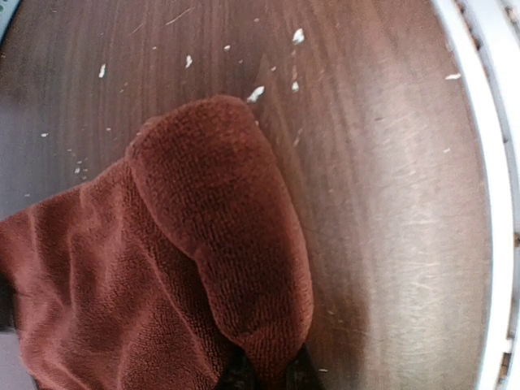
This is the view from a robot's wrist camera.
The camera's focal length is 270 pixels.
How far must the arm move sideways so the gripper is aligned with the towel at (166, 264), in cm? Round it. 5 centimeters to the left
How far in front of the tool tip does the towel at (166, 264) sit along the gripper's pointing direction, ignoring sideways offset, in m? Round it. approx. 0.03 meters
